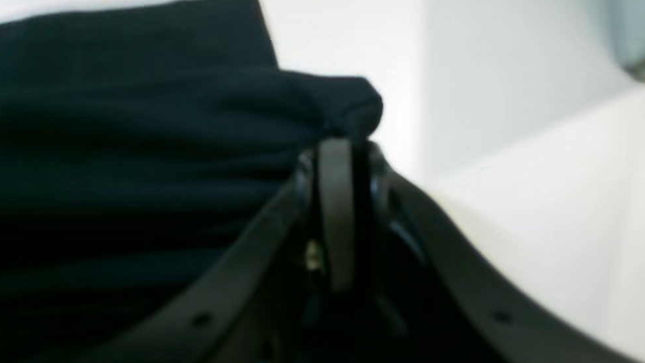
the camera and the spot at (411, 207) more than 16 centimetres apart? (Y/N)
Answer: N
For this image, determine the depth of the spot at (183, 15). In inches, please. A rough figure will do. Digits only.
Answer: 7
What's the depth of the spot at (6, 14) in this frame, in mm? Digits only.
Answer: 200
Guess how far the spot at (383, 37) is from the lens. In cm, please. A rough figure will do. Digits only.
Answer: 21
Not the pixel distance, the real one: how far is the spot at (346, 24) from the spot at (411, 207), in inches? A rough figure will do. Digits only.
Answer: 6
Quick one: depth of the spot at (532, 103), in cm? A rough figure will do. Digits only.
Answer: 20
